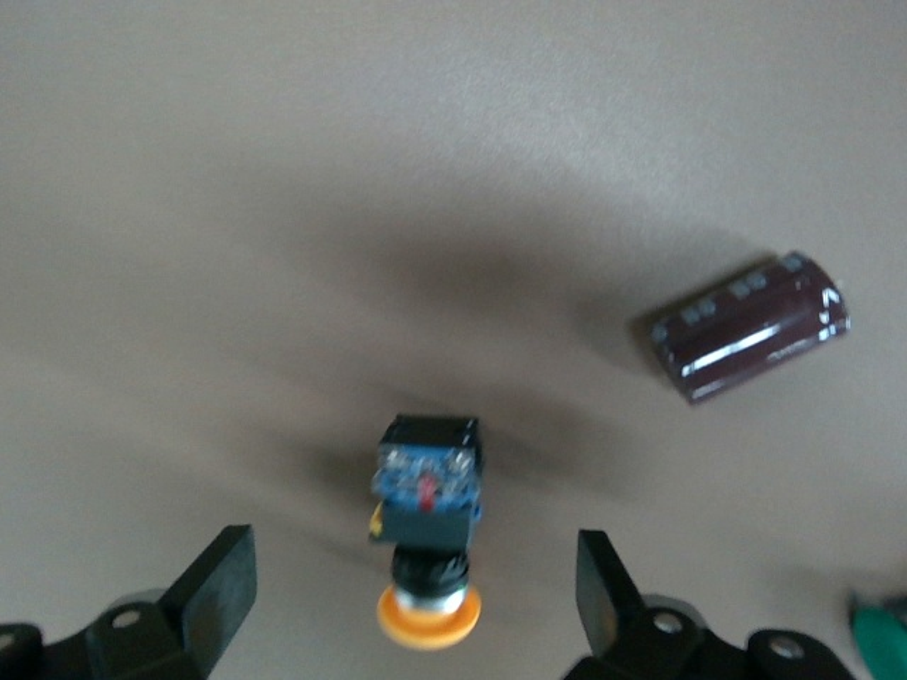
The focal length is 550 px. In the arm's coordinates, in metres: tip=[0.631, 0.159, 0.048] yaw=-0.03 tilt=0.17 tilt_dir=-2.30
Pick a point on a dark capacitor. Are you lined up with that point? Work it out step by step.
Dark capacitor: at (748, 326)
Where the gripper would land: (432, 500)
Error right in the picture ≈ 0.096 m
Error up in the picture ≈ 0.062 m
Picture right, in the arm's axes = (cos(yaw), sin(yaw)) = (cos(-0.03), sin(-0.03)) = (1.000, -0.030)
Picture up, in the arm's axes = (-sin(yaw), cos(yaw)) = (0.030, 1.000)
Move = error right × picture right + error up × picture up = 0.096 × (1.000, -0.030) + 0.062 × (0.030, 1.000) = (0.098, 0.059) m
Target = tip + move = (0.631, 0.159) + (0.098, 0.059) = (0.729, 0.218) m
Length of the move = √(0.098² + 0.059²) = 0.114 m
Lined up (within 0.02 m)? 0.114 ≥ 0.02, so no
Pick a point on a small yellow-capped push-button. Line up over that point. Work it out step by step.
Small yellow-capped push-button: at (428, 536)
Where the gripper would land: (432, 500)
Error right in the picture ≈ -0.002 m
Error up in the picture ≈ -0.014 m
Picture right, in the arm's axes = (cos(yaw), sin(yaw)) = (cos(-0.03), sin(-0.03)) = (1.000, -0.030)
Picture up, in the arm's axes = (-sin(yaw), cos(yaw)) = (0.030, 1.000)
Move = error right × picture right + error up × picture up = -0.002 × (1.000, -0.030) + (-0.014) × (0.030, 1.000) = (-0.002, -0.014) m
Target = tip + move = (0.631, 0.159) + (-0.002, -0.014) = (0.629, 0.145) m
Length of the move = √((-0.002)² + (-0.014)²) = 0.014 m
Lined up before the move (within 0.02 m)? 0.014 < 0.02, so yes
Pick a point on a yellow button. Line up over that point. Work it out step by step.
Yellow button: at (428, 578)
Where the gripper would land: (432, 500)
Error right in the picture ≈ -0.002 m
Error up in the picture ≈ -0.031 m
Picture right, in the arm's axes = (cos(yaw), sin(yaw)) = (cos(-0.03), sin(-0.03)) = (1.000, -0.030)
Picture up, in the arm's axes = (-sin(yaw), cos(yaw)) = (0.030, 1.000)
Move = error right × picture right + error up × picture up = -0.002 × (1.000, -0.030) + (-0.031) × (0.030, 1.000) = (-0.003, -0.031) m
Target = tip + move = (0.631, 0.159) + (-0.003, -0.031) = (0.628, 0.128) m
Length of the move = √((-0.003)² + (-0.031)²) = 0.031 m
Lined up before the move (within 0.02 m)? 0.031 ≥ 0.02, so no
